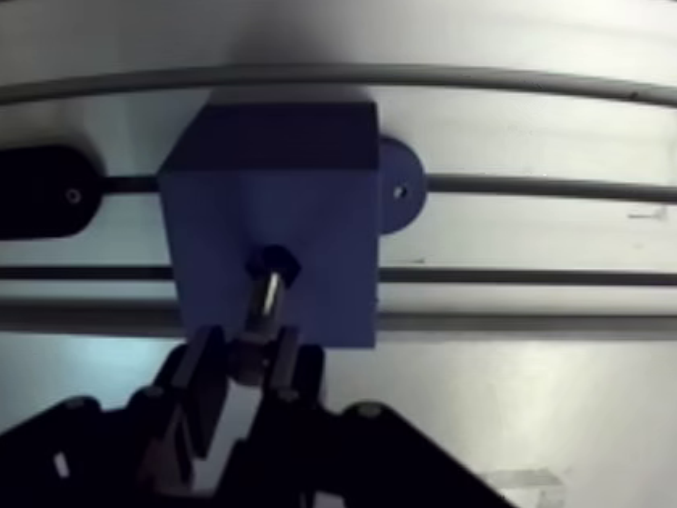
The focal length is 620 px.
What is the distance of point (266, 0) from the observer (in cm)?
23.3

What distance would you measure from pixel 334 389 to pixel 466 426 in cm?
8.1

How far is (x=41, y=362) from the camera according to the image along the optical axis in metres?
0.33

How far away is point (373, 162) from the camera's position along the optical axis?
0.20 m

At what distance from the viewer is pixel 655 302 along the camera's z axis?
0.998 ft

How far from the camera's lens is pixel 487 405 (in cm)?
33.3

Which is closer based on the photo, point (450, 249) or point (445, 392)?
point (450, 249)

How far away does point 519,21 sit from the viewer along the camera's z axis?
9.16 inches

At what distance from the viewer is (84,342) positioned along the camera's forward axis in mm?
317

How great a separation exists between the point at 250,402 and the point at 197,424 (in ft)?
0.65

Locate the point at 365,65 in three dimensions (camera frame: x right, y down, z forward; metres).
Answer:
(0.011, -0.080, 0.252)

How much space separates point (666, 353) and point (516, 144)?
0.510 feet

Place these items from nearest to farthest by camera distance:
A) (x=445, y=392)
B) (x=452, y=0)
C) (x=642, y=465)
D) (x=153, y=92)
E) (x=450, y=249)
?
(x=452, y=0) < (x=153, y=92) < (x=450, y=249) < (x=445, y=392) < (x=642, y=465)

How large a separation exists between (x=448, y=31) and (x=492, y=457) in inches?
9.88

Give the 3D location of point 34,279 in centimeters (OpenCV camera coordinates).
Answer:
(-16.7, 1.2, 31.1)

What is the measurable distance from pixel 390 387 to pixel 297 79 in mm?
171

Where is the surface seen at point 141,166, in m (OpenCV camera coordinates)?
(-0.091, -0.041, 0.274)

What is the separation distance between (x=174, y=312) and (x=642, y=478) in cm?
32.4

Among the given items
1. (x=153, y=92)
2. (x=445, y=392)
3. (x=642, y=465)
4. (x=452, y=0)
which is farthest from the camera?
(x=642, y=465)

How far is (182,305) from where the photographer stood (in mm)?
226

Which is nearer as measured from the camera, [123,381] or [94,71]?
[94,71]

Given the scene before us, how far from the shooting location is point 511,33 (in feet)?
0.77

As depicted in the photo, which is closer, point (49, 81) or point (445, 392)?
point (49, 81)
